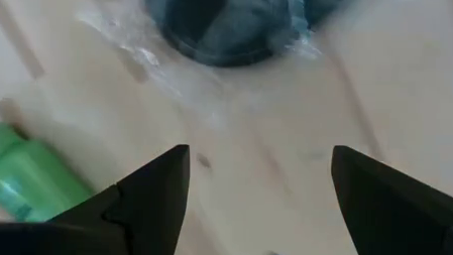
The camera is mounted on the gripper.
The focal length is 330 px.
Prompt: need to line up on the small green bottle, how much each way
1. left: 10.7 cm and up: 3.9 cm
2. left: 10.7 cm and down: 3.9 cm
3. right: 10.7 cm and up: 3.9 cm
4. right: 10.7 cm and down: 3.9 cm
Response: 2.

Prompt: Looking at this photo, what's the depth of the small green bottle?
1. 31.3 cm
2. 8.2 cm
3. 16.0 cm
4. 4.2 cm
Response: 3.

